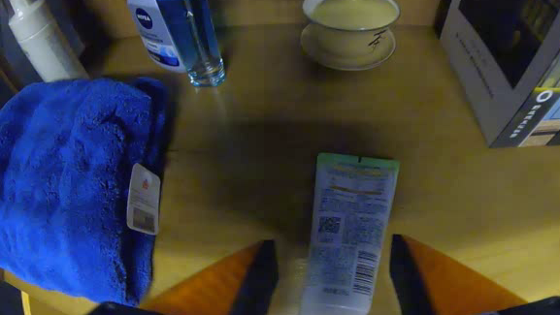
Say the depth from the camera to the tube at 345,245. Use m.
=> 0.190 meters
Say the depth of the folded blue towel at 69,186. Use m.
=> 0.173 meters
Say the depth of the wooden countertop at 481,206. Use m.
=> 0.197 meters
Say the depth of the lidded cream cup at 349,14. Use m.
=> 0.229 meters
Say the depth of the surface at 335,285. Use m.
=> 0.176 meters
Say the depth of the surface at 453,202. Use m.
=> 0.203 meters
